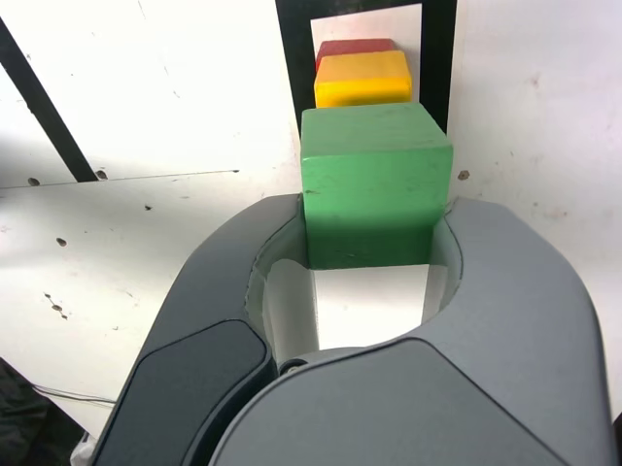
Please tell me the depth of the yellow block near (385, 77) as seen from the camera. 15.5 centimeters.
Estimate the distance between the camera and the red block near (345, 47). 21.3 centimeters.
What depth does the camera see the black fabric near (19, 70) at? 25.2 centimeters.
